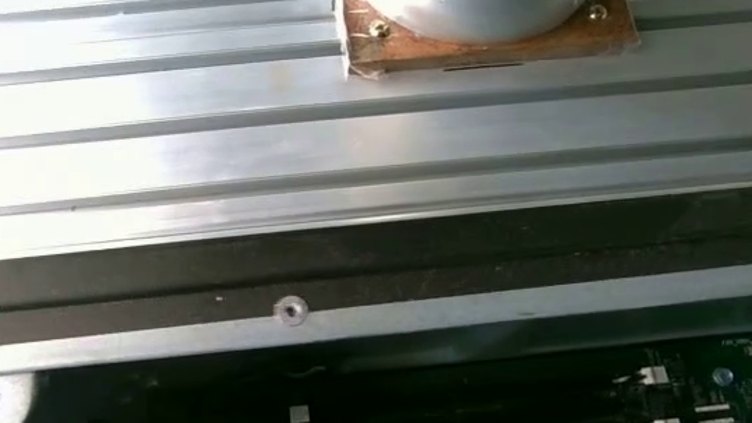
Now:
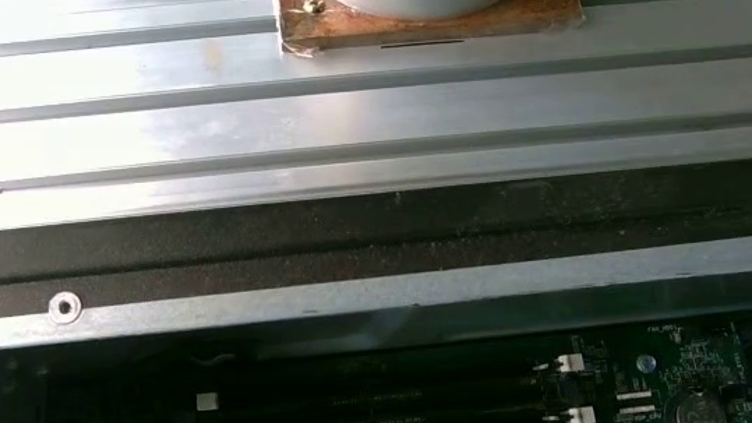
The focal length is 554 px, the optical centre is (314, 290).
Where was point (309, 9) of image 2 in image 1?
[374, 33]
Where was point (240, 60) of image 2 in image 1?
[307, 82]
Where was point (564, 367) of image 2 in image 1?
[647, 380]
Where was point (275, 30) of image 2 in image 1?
[340, 53]
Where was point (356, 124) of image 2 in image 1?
[422, 144]
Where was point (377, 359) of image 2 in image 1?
[458, 372]
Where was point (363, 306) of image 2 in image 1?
[575, 309]
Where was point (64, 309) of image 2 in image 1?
[290, 312]
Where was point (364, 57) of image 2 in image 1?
[428, 80]
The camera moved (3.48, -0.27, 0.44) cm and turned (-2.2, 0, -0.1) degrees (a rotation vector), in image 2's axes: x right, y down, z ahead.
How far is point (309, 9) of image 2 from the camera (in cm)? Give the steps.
In image 1: (374, 33)
Lens distortion: small
With the camera's turn undone = (374, 33) rotated by (2.2, 0, 0.1) degrees = (376, 7)
Shift in x = 376 - 309 = 67 px
Pixels from centre = 376 - 314 = 62 px
Depth = (focal length * move right - pixels from centre * move ahead) / shift = (554 * 3.48 - 62 * 0.44) / 67 = (1927.92 - 27.28) / 67 = 1900.64 / 67 = 28.4 cm
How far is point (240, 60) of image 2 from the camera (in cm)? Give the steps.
In image 1: (307, 82)
Lens distortion: small
With the camera's turn undone = (307, 82) rotated by (2.2, 0, 0.1) degrees = (307, 57)
Shift in x = 307 - 240 = 67 px
Pixels from centre = 307 - 314 = -7 px
Depth = (focal length * move right - pixels from centre * move ahead) / shift = (554 * 3.48 - (-7) * 0.44) / 67 = (1927.92 - (-3.08)) / 67 = 1931 / 67 = 28.8 cm
